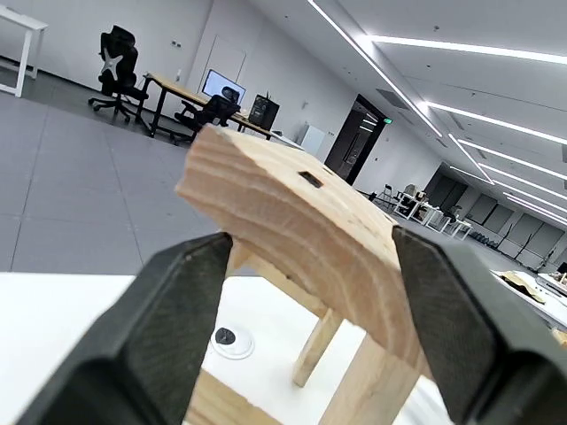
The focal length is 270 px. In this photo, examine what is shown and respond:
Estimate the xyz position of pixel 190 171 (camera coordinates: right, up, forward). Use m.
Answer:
(-0.040, 0.020, 0.099)

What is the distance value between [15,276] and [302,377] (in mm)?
363

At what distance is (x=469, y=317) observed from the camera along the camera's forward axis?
57 millimetres

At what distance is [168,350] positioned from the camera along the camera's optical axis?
6.2 cm

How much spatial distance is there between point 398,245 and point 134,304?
8.1 centimetres

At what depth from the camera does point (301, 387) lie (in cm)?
35.8

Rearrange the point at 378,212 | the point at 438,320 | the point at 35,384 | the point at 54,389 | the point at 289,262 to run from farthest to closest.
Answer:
the point at 35,384 > the point at 378,212 > the point at 289,262 > the point at 438,320 > the point at 54,389

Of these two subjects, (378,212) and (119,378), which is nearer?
(119,378)

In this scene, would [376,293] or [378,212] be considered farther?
[378,212]

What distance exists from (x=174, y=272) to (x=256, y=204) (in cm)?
3.7

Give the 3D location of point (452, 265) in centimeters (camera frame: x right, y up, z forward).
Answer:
(3.7, -0.9, 6.5)

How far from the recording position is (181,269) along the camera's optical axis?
0.068m

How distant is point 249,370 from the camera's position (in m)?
0.346

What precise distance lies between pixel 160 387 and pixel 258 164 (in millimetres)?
69

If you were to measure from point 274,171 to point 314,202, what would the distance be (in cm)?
1.9

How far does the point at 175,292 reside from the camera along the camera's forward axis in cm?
6.5

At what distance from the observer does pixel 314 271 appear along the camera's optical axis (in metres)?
0.092

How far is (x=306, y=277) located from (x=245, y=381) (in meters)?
0.301

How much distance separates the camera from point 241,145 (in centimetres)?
9.9

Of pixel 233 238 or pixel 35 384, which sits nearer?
pixel 233 238

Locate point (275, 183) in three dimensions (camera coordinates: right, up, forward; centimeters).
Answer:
(-0.8, 1.5, 9.2)

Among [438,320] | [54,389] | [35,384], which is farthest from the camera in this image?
[35,384]

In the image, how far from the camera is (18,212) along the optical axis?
56.67 inches
